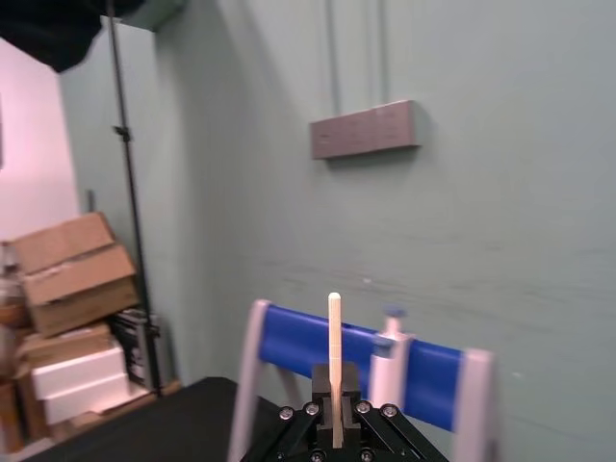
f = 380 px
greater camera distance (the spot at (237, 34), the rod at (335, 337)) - the spot at (237, 34)
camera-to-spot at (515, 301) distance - 67.0 centimetres
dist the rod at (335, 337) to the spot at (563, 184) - 60.2 centimetres
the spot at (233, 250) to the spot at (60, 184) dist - 167.1 centimetres
